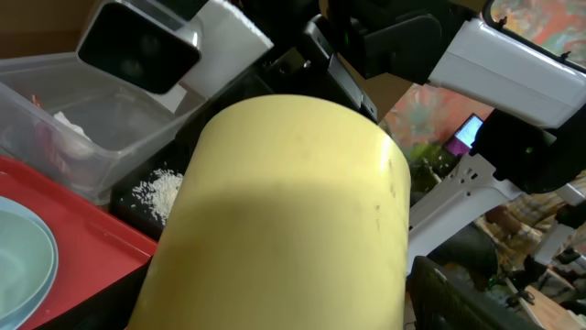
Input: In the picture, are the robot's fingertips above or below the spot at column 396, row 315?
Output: above
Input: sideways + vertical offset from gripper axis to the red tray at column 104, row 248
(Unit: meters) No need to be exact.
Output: left 0.24, then down 0.18
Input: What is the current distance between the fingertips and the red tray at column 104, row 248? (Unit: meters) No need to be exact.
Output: 0.37
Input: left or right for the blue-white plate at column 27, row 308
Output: left
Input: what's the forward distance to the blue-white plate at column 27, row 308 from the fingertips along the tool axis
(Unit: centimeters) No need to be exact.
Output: 12
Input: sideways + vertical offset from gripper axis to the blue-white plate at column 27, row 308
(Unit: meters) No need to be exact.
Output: left 0.25, then down 0.17
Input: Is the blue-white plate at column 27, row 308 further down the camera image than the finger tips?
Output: yes
